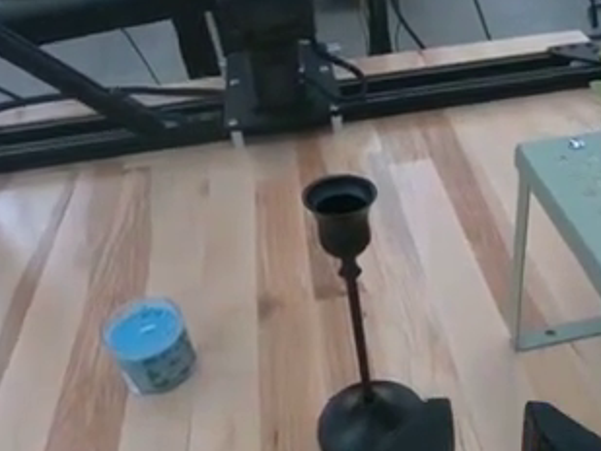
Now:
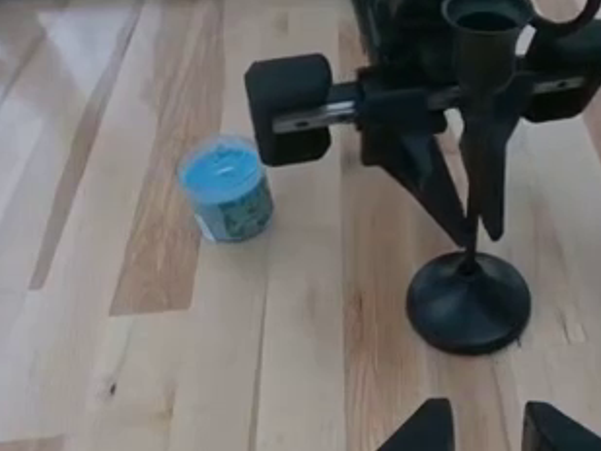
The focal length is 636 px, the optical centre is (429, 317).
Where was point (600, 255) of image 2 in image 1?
[490, 371]
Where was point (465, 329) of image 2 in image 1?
out of view
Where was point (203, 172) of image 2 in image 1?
[127, 332]
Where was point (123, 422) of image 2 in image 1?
out of view
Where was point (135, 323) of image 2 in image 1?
out of view
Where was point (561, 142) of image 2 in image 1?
[453, 273]
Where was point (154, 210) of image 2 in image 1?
[83, 369]
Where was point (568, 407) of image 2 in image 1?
out of view
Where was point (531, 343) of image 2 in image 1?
out of view
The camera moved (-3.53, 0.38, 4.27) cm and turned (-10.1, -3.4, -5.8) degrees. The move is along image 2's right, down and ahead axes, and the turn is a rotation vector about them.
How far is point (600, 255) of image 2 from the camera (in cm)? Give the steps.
Match in image 1: (490, 371)
Lens distortion: small
Corrected for the turn = (490, 371) rotated by (10.1, 3.4, 5.8) degrees = (528, 267)
Disparity in x = 528 - 600 = -72 px
Pixels from centre = 528 - 429 = 99 px
Depth = (focal length × move right - pixels from centre × move ahead) / disparity = (636 × (-3.53) - 99 × 4.27) / (-72) = (-2245.08 - 422.73) / (-72) = -2667.81 / (-72) = 37.1 cm
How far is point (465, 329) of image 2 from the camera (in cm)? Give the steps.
Match in image 1: out of view, so can't triangulate
Estimated depth ≈ 33.0 cm
